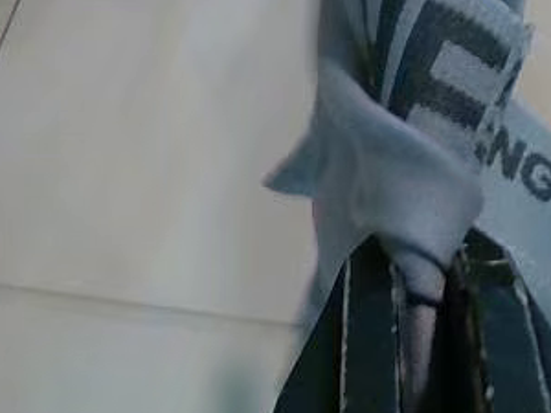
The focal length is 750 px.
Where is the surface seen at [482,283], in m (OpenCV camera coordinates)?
(0.023, 0.009, 0.081)

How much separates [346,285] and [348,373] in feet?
0.044

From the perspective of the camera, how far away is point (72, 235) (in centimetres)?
96.3

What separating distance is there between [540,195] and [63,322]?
0.871 metres

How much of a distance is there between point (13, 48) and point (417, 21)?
1.108 metres

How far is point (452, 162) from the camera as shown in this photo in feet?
0.279

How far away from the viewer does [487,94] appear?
8.6 cm

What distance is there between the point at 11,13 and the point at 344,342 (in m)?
1.164

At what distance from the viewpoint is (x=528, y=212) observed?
0.105m

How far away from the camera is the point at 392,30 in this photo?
8.8 centimetres

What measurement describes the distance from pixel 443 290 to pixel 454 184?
0.041 feet

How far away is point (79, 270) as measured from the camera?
943mm

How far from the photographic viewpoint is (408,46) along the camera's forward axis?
8.7 centimetres

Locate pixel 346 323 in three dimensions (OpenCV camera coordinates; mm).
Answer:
(8, 13, 79)

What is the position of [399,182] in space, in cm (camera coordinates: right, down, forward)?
(1.4, -0.3, 8.6)

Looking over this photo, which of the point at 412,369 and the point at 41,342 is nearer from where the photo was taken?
the point at 412,369

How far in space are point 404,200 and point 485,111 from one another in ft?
0.050

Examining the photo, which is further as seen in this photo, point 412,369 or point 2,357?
point 2,357

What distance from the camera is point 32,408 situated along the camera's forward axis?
2.916 feet

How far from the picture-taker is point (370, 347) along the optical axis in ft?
0.248
